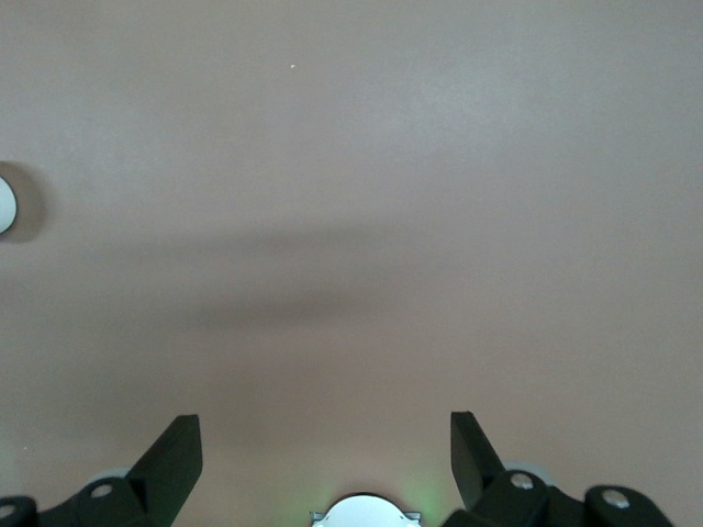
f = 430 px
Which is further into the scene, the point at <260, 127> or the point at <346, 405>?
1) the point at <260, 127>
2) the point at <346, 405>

2

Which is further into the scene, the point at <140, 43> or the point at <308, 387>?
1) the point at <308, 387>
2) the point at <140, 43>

1

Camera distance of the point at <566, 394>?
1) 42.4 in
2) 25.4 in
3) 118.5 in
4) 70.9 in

2

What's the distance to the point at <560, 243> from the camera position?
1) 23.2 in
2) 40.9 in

1

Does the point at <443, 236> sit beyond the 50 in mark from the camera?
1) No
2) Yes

1

